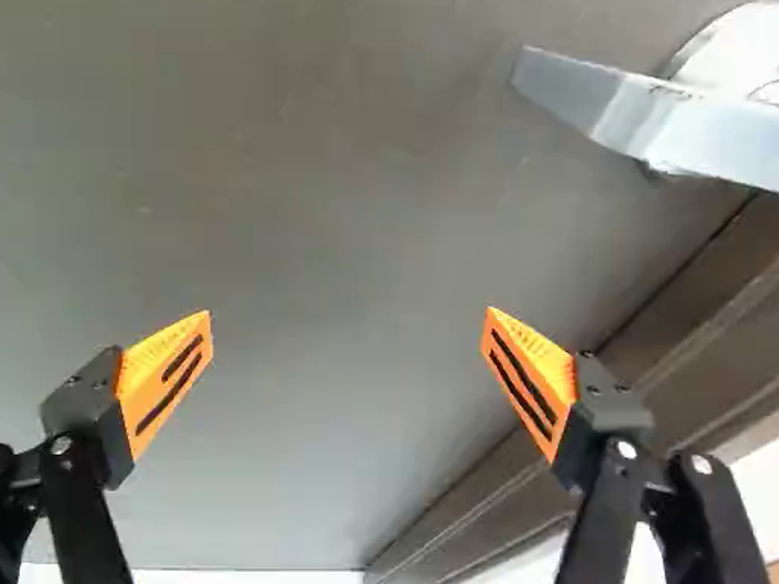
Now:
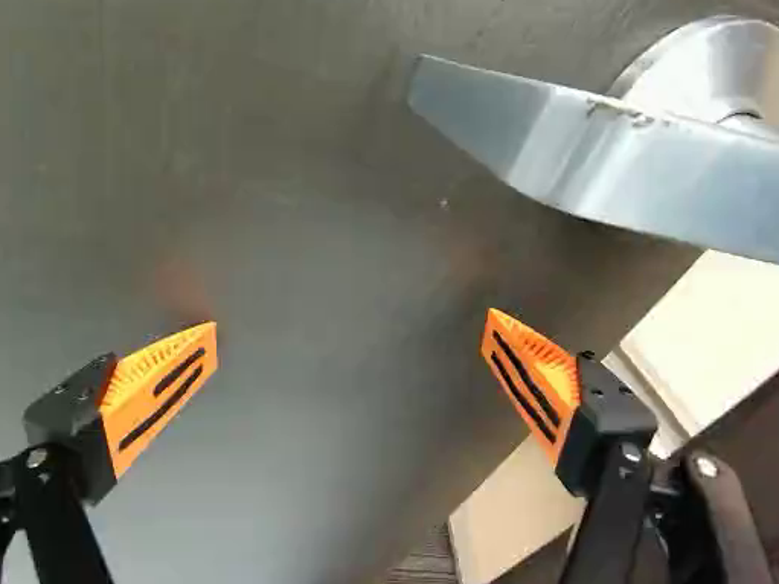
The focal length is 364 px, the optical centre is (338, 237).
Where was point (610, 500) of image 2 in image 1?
on the gripper
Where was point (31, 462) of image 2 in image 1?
on the gripper
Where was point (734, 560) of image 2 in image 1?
on the gripper
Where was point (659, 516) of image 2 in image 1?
on the gripper
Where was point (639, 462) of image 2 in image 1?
on the gripper
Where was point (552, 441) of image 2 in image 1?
on the gripper
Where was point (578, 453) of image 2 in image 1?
on the gripper
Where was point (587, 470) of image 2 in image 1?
on the gripper
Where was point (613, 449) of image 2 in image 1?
on the gripper
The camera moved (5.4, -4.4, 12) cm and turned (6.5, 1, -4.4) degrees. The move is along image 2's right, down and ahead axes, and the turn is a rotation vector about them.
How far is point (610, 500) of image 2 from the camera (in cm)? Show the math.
Match in image 1: it moves with the camera, so can't triangulate
Depth: about 9.0 cm
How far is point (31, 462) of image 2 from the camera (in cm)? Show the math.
Match in image 1: it moves with the camera, so can't triangulate
Depth: about 9.4 cm
